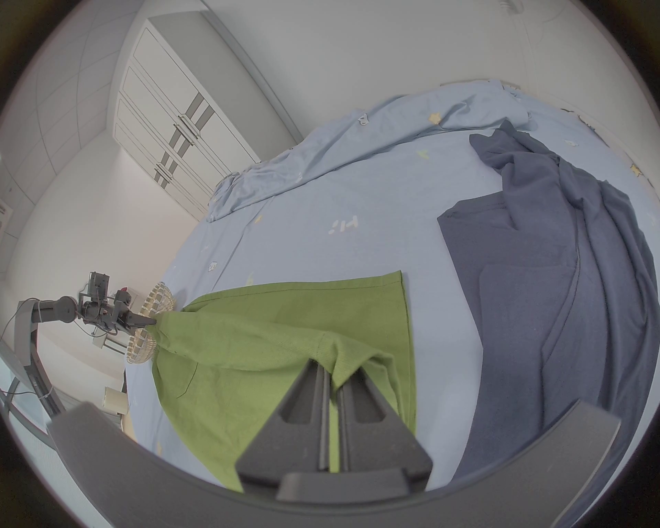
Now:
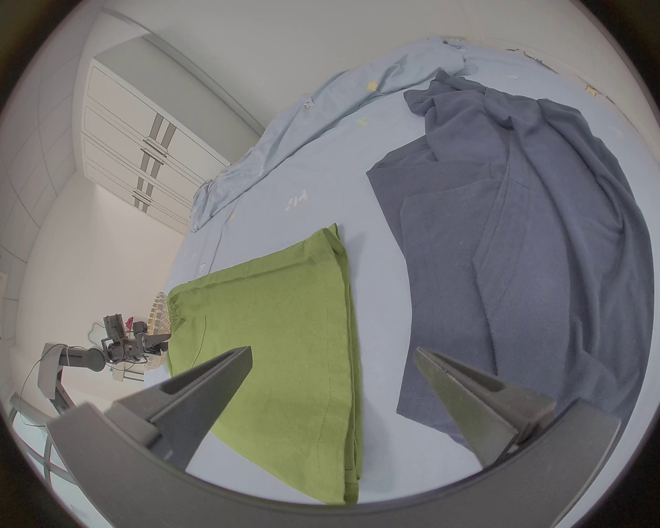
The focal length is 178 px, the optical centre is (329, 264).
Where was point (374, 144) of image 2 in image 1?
[441, 185]
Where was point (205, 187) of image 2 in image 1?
[230, 179]
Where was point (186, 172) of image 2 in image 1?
[214, 159]
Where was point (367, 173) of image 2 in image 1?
[438, 220]
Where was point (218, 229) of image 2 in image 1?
[238, 228]
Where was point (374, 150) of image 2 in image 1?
[442, 192]
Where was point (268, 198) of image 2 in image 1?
[305, 211]
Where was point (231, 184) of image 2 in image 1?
[261, 184]
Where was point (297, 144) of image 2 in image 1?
[345, 160]
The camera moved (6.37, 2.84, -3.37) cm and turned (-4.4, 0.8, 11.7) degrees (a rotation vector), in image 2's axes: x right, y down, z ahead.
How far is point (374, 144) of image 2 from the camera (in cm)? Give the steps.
Match in image 1: (441, 185)
Lens distortion: too large to triangulate
Depth by eye ≈ 25.8 cm
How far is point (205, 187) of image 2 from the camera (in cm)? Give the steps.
Match in image 1: (230, 179)
Lens distortion: too large to triangulate
Depth by eye ≈ 92.0 cm
